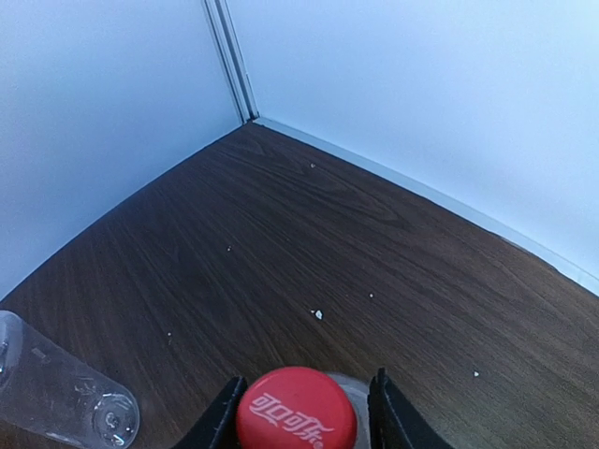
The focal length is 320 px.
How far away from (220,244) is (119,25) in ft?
1.237

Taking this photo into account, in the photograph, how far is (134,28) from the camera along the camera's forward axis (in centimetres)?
38.3

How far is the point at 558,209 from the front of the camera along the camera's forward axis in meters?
0.231

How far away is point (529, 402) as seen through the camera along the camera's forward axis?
0.167 metres

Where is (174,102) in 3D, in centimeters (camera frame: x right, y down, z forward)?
(-22.4, -20.7, 49.2)

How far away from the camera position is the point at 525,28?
6.79 inches

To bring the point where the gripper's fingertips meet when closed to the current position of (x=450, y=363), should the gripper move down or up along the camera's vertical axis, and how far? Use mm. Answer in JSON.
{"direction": "down", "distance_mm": 52}

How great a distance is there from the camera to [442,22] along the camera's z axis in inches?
8.94

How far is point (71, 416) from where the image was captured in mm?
211

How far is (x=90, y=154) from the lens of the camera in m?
0.424

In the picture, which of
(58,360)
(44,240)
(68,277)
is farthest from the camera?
(44,240)

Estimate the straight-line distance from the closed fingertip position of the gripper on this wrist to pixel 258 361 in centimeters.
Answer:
16.3

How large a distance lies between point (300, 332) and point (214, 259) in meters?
0.128

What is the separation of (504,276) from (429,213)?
0.343 ft

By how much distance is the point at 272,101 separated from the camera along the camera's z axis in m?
0.522

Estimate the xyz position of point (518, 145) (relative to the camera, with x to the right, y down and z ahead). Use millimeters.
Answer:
(195, -70, 237)

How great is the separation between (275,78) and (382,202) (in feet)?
0.921

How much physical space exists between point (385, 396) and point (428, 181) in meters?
0.323

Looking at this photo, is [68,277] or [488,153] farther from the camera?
[68,277]

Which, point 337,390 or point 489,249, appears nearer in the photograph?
point 337,390

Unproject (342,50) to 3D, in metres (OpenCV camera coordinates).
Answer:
(0.045, -0.203, 0.338)

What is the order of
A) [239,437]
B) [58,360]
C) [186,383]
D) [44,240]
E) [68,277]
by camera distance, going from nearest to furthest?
[239,437]
[186,383]
[58,360]
[68,277]
[44,240]

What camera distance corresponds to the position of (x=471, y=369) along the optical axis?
0.199 meters

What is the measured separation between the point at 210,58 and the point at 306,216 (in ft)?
1.196

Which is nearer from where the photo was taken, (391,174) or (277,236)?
(277,236)

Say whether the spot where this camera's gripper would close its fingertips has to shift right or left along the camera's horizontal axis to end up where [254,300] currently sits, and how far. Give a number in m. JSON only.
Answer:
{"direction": "left", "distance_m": 0.047}

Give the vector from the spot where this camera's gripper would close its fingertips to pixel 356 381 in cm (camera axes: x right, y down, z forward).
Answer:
(3.7, 6.3, 12.2)
